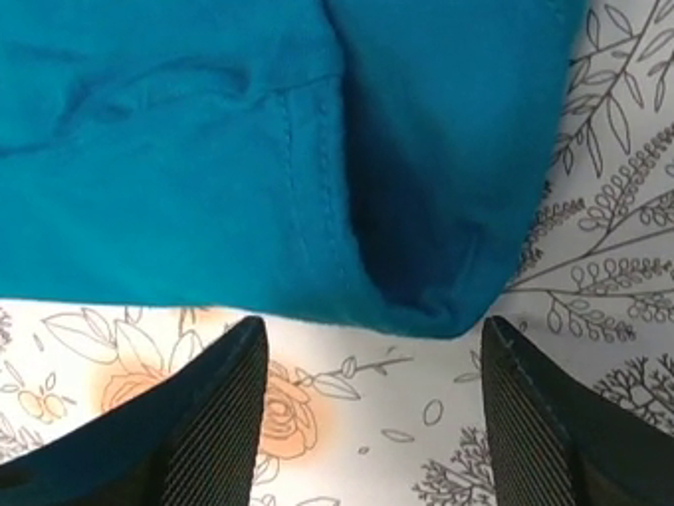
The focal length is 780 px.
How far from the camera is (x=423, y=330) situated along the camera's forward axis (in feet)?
0.468

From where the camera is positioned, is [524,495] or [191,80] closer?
[524,495]

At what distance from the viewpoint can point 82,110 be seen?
168mm

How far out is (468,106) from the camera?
0.445ft

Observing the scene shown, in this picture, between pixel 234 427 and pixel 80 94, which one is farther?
pixel 80 94

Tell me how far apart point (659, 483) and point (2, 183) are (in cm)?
16.2

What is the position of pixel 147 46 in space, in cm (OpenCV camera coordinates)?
(-3.9, -4.3, 16.2)

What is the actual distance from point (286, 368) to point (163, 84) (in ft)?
0.235

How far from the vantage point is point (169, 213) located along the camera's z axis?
0.162 metres

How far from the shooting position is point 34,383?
0.771 ft

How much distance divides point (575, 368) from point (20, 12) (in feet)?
0.456

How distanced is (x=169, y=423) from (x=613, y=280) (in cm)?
8.6

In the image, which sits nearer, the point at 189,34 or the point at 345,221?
the point at 345,221

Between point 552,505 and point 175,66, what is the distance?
0.111m

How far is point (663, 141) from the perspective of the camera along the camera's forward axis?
0.420 ft

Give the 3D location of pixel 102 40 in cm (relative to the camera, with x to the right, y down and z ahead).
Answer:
(-5.0, -4.5, 16.6)

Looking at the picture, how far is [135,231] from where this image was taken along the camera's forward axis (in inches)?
6.71

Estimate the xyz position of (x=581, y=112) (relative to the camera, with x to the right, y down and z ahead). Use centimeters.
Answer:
(4.2, -2.4, 13.2)

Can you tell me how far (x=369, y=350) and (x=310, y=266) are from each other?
39 millimetres

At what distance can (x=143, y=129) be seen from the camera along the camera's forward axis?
0.522 ft

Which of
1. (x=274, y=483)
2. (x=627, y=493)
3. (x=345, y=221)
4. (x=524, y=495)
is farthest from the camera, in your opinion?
(x=274, y=483)

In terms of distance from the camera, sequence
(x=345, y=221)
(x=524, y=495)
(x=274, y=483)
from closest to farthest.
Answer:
(x=524, y=495) < (x=345, y=221) < (x=274, y=483)

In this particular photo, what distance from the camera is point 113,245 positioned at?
0.177 metres
